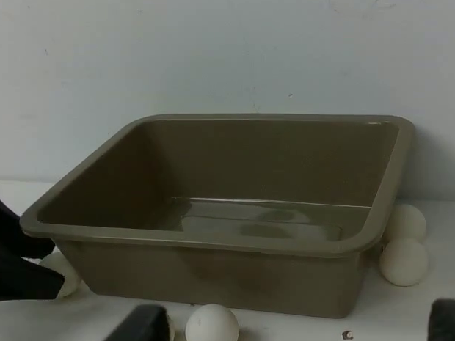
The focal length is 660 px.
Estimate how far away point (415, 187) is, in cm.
68.3
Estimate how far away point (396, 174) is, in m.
0.541
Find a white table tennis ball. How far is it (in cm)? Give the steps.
Pixel: (213, 331)
Opposite edges: (185, 331), (238, 331)
Size in pixels = 238 - 185 = 53 px
Real size ~ 4.1 cm
Distance from the camera = focal length * real size / size in pixels = 660 * 4.1 / 53 = 51.1 cm
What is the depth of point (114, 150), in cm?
66.8
